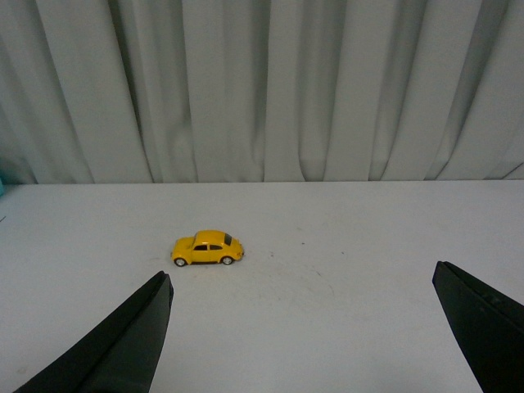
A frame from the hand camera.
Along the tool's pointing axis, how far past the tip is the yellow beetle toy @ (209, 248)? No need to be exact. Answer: Roughly 29 cm.
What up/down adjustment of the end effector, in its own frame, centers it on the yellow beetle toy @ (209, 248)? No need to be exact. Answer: Down 22 cm.
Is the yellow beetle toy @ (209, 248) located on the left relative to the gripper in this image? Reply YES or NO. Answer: YES
